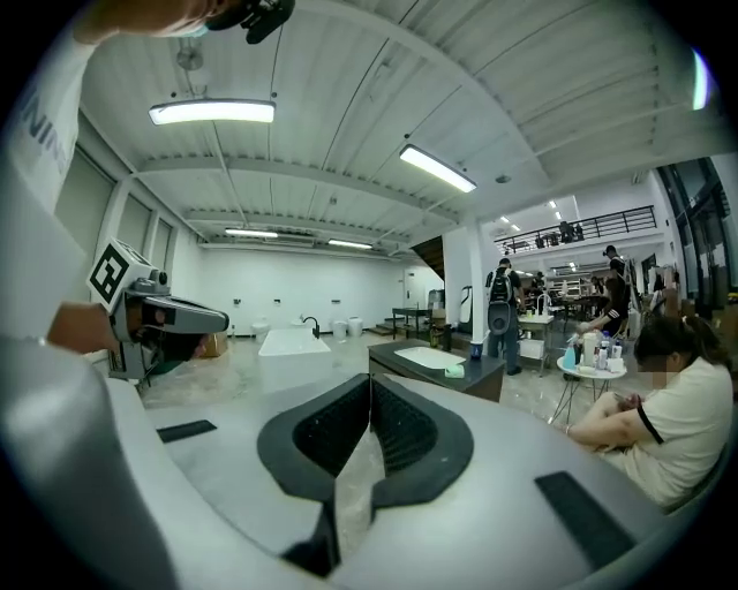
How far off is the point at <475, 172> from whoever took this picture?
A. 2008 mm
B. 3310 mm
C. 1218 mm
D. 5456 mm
A
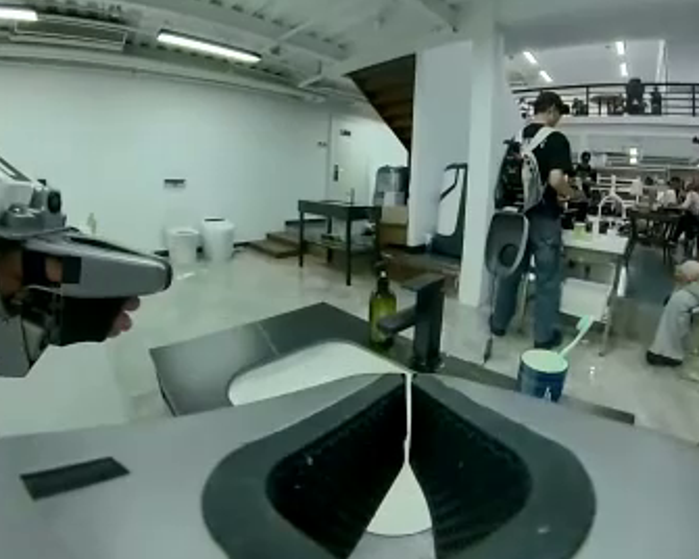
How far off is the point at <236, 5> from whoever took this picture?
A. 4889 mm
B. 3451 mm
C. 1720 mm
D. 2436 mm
D
